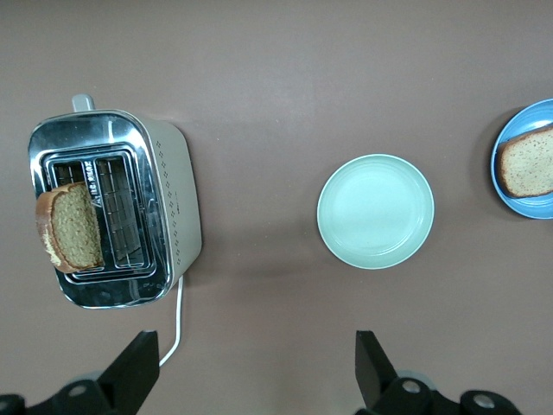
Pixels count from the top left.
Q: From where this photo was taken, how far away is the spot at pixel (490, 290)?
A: approx. 61cm
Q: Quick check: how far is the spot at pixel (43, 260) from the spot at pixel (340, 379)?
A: approx. 60cm
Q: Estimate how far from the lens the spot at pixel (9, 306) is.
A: approx. 63cm
